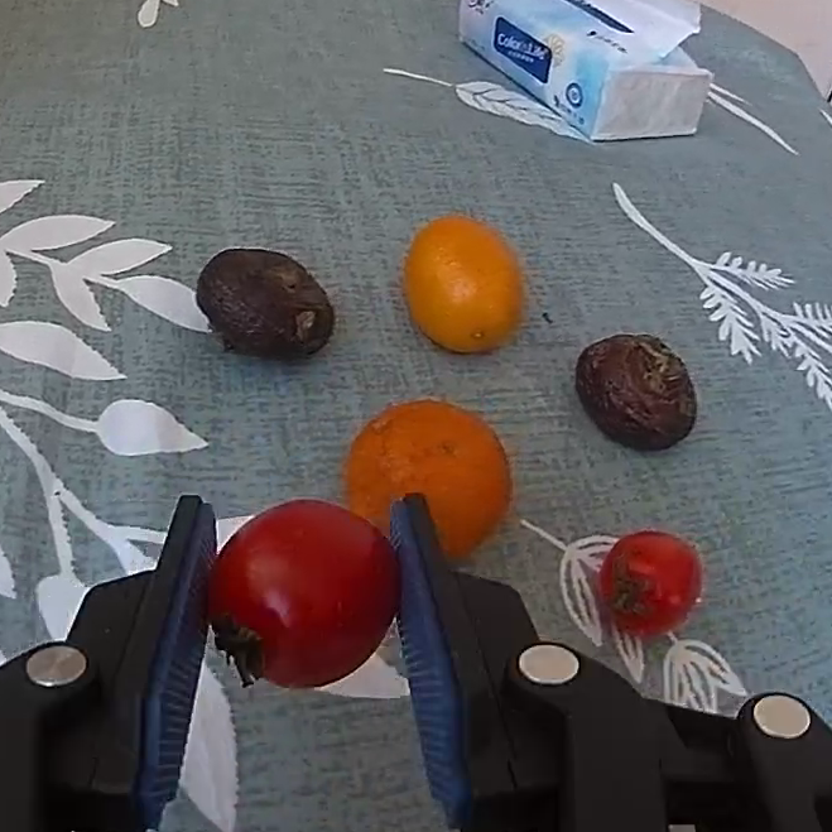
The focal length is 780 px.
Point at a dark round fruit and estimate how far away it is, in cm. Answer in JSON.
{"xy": [263, 303], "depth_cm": 21.2}
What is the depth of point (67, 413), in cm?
20.2
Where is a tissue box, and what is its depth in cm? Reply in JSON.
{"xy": [544, 35], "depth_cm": 36.9}
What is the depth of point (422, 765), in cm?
14.5
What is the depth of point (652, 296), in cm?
27.9
